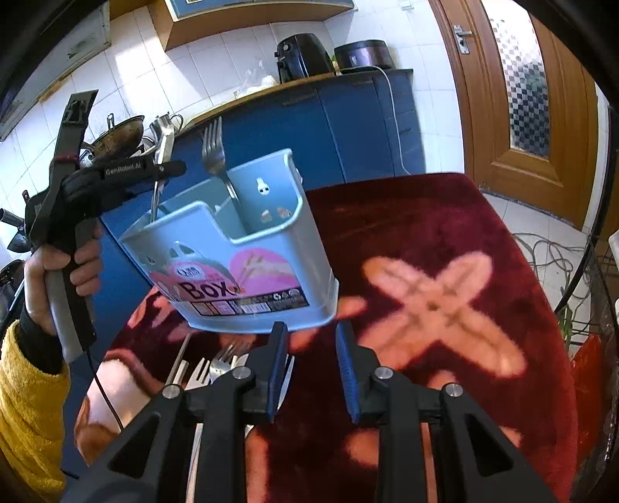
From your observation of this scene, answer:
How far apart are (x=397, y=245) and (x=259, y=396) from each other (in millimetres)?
227

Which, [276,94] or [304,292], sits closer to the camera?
[304,292]

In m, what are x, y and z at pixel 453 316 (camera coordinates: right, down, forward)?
(0.117, 0.039, 0.166)

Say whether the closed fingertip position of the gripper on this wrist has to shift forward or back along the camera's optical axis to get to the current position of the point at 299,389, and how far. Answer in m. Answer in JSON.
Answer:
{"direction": "forward", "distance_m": 0.033}

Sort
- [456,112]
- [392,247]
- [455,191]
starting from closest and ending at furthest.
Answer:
1. [392,247]
2. [455,191]
3. [456,112]

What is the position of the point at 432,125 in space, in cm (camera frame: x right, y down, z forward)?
(75.0, -87.5, 112.2)

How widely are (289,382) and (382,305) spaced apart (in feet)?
0.34

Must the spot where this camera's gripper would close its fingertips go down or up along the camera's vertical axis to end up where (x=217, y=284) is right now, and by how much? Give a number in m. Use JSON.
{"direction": "up", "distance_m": 0.023}

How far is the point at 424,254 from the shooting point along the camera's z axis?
0.751ft

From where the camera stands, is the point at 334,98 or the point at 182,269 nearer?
the point at 182,269

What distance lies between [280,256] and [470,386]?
16.1 centimetres

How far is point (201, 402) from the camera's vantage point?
0.06m

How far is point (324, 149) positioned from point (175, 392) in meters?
0.94

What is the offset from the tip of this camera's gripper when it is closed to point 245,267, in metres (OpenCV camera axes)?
(-0.049, -0.037, 0.042)

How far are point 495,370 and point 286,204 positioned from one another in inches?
8.30

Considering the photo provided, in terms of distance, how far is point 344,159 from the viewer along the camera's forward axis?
928 mm

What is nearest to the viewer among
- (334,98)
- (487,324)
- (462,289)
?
(487,324)

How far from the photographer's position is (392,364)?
0.509 feet

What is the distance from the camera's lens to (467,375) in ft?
0.41

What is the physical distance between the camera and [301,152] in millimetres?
788

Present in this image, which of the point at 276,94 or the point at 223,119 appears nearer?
the point at 223,119

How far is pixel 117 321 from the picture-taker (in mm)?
563

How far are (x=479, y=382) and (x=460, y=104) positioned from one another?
1.44 meters

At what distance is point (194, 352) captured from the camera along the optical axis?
224mm

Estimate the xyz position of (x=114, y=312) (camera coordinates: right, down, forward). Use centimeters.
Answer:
(-61.9, 13.8, 55.1)

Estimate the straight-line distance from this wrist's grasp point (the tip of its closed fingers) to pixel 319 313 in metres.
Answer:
0.08

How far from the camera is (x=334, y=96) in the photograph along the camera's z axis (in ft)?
2.51
